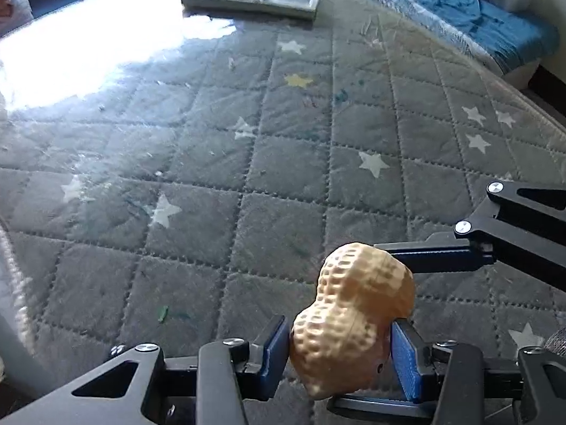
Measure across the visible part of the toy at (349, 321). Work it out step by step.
Physical size: about 6.9 cm
Edge pixels: (311, 396), (385, 252)
Size in the image = sqrt((385 - 311)^2 + (396 - 252)^2) = 162 px
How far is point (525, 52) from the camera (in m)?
1.25
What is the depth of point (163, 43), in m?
0.33
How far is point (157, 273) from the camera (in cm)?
20.5
